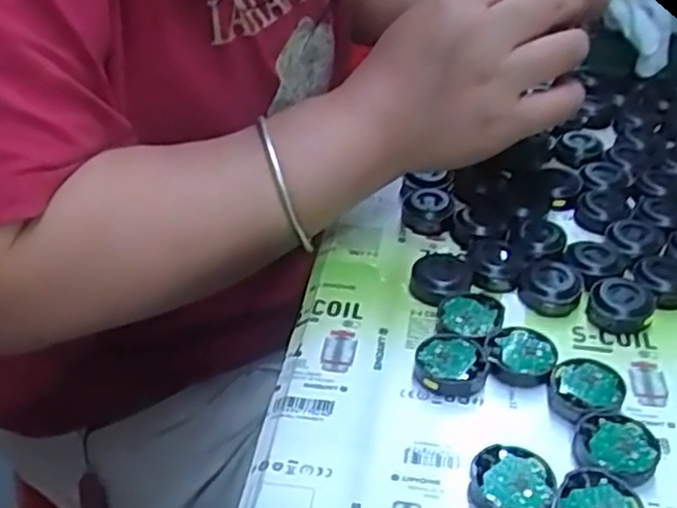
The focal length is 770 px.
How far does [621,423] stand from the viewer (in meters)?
0.30

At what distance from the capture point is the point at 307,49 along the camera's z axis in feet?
1.78

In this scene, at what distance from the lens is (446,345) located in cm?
33.9

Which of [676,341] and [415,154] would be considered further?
[415,154]

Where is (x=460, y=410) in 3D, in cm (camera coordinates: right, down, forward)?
(5.1, 6.6, 32.4)

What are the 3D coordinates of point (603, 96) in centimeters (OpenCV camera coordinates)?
(18.7, -11.1, 54.0)

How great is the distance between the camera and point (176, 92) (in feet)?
1.54

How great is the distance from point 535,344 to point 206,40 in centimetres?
25.5

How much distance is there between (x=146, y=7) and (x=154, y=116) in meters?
0.08

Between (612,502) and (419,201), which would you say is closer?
(612,502)

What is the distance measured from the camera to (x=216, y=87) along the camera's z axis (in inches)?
18.42

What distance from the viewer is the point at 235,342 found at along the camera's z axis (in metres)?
0.56

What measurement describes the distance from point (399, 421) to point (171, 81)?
0.26 m

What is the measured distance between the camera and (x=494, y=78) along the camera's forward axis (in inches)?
14.95

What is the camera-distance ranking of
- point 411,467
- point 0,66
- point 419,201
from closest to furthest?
point 411,467 < point 0,66 < point 419,201

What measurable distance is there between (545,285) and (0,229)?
251mm

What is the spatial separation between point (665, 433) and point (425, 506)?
0.11 meters

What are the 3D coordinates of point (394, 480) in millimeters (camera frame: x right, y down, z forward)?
(22, 86, 295)

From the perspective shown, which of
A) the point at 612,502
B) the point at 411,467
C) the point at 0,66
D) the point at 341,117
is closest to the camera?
the point at 612,502

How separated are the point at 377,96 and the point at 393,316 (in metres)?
0.10

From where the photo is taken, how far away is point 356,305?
0.37 meters

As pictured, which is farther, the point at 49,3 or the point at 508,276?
the point at 508,276

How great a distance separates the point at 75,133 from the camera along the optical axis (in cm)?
35.7
